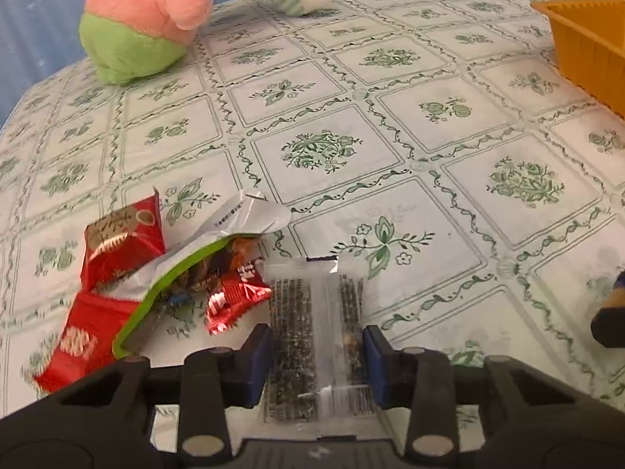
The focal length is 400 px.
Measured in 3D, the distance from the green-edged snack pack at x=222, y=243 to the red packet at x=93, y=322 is 7.7 cm.
